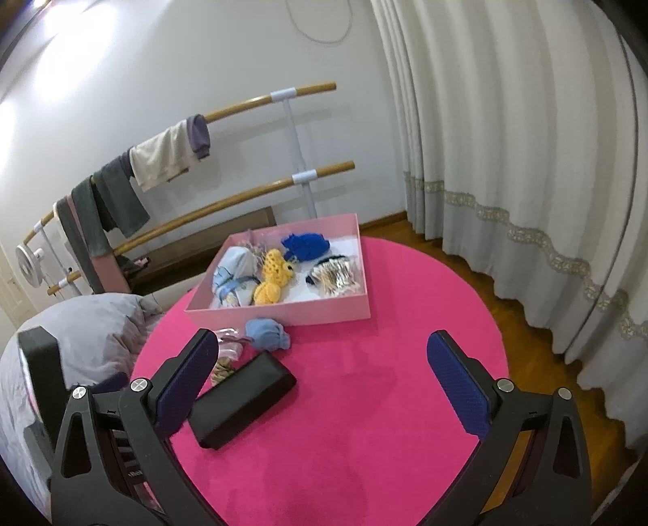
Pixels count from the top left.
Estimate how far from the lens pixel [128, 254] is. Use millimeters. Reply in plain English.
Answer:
From where the picture was taken, pixel [128, 254] is about 1498 millimeters away.
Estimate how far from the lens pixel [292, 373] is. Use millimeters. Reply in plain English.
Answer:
From where the picture was taken, pixel [292, 373] is about 290 millimeters away.
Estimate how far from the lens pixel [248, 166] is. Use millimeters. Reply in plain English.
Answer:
From where the picture was taken, pixel [248, 166] is about 1478 millimeters away.
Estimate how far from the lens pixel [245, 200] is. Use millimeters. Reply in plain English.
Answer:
From where the picture was taken, pixel [245, 200] is about 1269 millimeters away.
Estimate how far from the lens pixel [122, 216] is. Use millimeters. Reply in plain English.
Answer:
From where the picture was taken, pixel [122, 216] is about 1089 millimeters away.
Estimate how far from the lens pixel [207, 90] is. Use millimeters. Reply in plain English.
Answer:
From where the picture was taken, pixel [207, 90] is about 1125 millimeters away.
